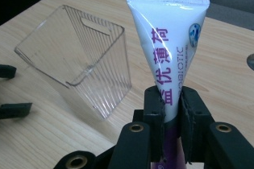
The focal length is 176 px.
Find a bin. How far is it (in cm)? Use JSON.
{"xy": [75, 58], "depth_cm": 29.2}
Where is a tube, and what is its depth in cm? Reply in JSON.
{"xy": [168, 45], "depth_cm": 8.1}
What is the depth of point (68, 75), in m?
0.294
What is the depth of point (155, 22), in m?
0.079
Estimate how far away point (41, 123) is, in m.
0.272
